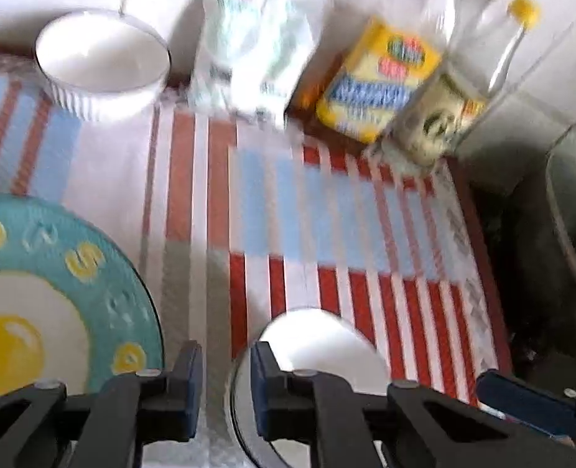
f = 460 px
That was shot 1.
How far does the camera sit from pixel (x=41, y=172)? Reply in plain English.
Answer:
Looks like 33.6 cm.
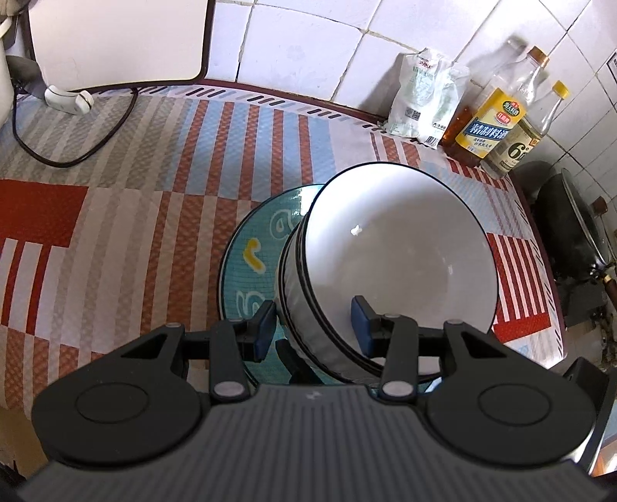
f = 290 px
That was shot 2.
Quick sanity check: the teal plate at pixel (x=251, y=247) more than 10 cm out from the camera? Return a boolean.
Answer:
True
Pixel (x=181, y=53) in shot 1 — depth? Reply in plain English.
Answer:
Estimated at 44.1 cm.
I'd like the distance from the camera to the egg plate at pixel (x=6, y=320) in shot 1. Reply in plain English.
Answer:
Close to 24.9 cm.
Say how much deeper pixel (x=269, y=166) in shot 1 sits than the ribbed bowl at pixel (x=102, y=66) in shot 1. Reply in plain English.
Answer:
Pixel (x=269, y=166) in shot 1 is farther by 6.1 cm.
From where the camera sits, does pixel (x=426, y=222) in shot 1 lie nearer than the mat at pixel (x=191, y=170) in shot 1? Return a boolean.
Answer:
False
